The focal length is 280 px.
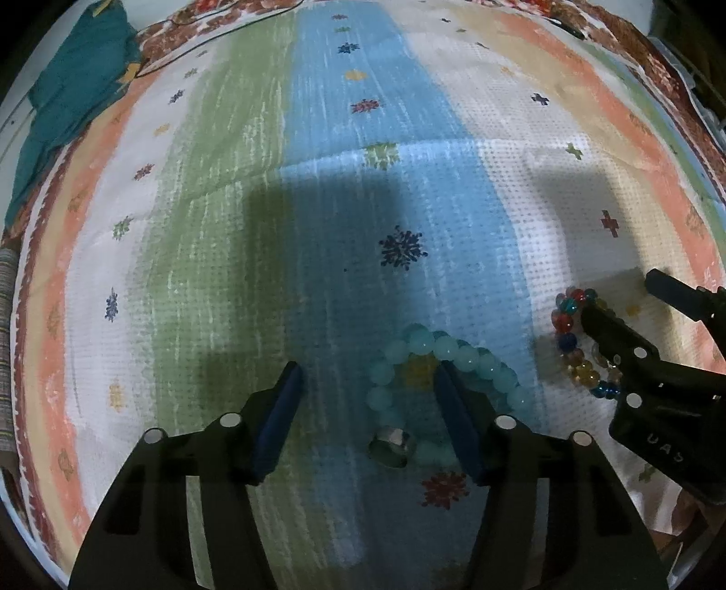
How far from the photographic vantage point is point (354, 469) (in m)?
0.104

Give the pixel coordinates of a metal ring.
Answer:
(393, 447)

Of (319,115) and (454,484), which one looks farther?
(319,115)

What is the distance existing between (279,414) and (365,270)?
74mm

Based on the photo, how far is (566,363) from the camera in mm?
111

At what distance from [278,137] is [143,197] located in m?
0.114

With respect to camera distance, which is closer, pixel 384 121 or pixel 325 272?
pixel 325 272

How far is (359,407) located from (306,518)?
61 millimetres

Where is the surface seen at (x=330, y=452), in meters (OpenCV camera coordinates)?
(-0.016, 0.066, 0.107)

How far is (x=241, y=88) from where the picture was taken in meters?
0.177

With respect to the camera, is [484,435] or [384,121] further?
[384,121]

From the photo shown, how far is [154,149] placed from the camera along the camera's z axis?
16.4cm

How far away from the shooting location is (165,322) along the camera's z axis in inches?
4.82

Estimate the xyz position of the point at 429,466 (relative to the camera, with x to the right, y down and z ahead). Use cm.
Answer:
(2.7, 7.3, 10.5)

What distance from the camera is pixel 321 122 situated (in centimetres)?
15.6

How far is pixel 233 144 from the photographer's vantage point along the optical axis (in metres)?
0.156

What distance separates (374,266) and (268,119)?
0.140 meters

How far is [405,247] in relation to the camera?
0.130 m
